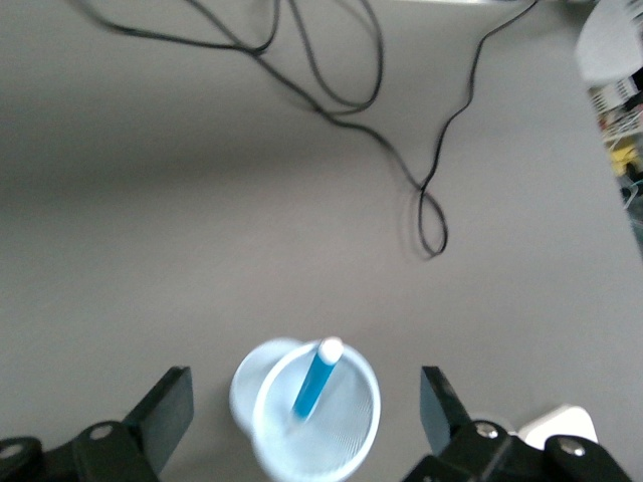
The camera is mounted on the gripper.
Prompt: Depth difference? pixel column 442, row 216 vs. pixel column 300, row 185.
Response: 5.9 cm behind.

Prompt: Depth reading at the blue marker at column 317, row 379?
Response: 27.0 cm.

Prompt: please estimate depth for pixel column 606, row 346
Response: Somewhere near 51.0 cm.

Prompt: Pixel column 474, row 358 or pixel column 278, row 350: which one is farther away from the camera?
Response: My answer is pixel column 474, row 358.

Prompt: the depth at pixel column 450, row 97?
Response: 47.4 cm from the camera.

